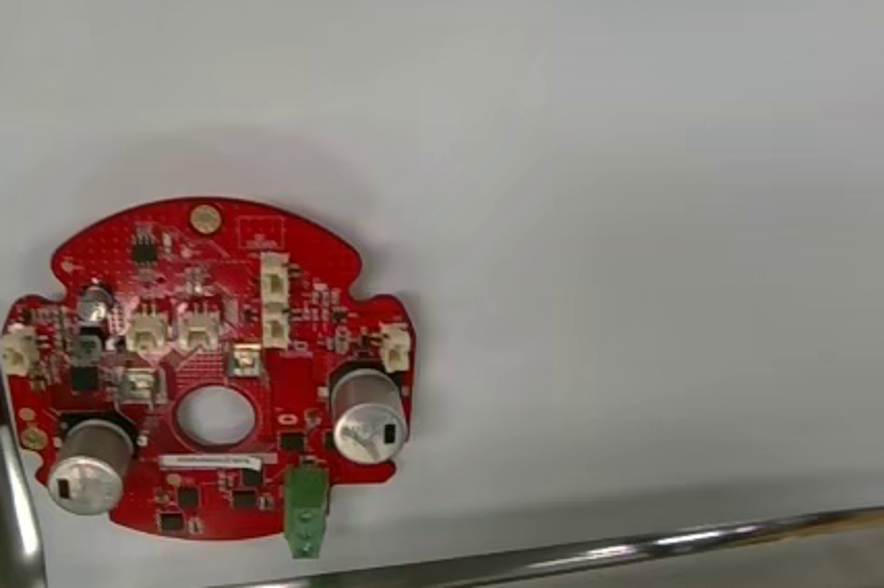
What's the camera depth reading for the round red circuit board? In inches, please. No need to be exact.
7 inches
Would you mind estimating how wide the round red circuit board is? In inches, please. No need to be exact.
4 inches
